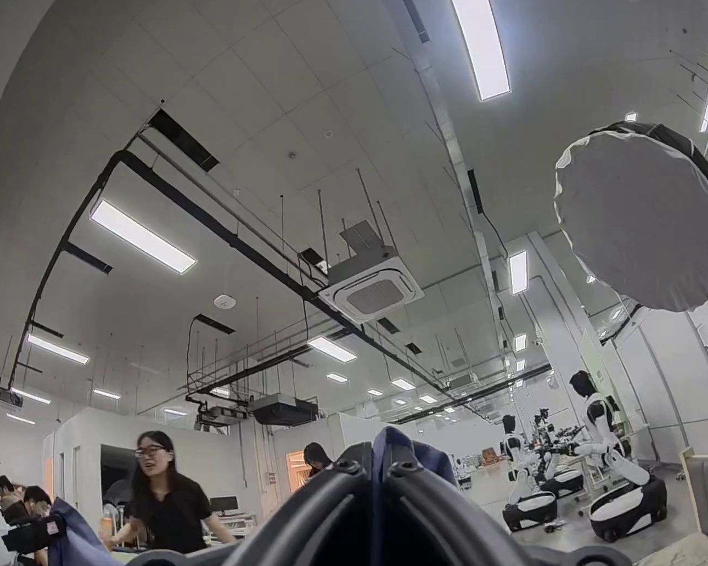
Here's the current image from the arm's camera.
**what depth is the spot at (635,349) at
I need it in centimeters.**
around 268.4cm

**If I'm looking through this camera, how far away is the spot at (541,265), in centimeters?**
around 632.3cm

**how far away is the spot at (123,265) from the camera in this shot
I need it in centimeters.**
around 507.6cm

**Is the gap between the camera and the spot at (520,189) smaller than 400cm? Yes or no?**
no

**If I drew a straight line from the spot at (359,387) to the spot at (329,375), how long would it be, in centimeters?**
around 102.2cm

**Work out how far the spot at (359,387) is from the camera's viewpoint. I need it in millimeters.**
around 9167mm

